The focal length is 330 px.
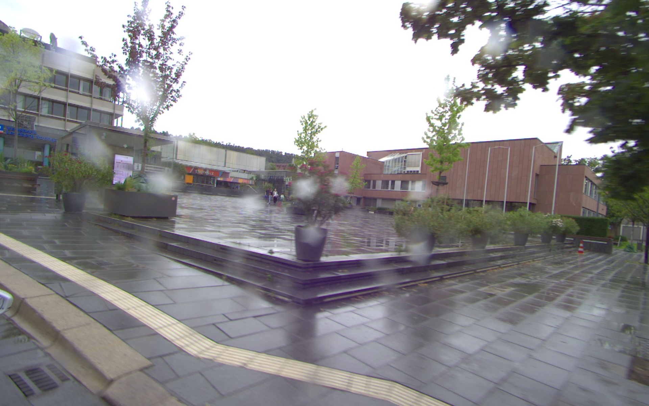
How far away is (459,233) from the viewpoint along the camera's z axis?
28.4 feet

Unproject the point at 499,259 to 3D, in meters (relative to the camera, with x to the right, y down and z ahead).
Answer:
(5.87, 1.54, 11.31)

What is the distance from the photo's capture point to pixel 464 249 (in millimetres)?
10829

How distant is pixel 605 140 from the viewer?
10.6 ft

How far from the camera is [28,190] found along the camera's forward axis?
16.2 meters

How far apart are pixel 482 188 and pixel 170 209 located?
121 feet

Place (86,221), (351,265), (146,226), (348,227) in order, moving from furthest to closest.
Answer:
(348,227) → (86,221) → (146,226) → (351,265)

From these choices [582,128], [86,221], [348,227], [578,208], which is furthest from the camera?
[578,208]

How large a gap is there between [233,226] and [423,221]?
584 centimetres

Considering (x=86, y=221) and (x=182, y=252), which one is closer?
(x=182, y=252)

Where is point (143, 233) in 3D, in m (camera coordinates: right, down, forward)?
(-4.50, 0.51, 8.21)

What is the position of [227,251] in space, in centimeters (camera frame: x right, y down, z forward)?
(-195, 75, 662)

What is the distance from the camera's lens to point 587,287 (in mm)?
8526

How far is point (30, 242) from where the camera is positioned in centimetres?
613

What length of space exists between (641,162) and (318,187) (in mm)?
4077

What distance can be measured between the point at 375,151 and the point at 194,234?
70.1 metres

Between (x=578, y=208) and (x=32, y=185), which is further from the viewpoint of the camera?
(x=578, y=208)

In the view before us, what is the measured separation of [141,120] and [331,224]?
7.84 metres

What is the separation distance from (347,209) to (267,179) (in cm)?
5365

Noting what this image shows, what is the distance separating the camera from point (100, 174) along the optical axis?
10135mm

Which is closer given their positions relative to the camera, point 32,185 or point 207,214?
point 207,214

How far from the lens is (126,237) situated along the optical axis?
7990 mm

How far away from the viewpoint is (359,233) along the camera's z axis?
12.9 m
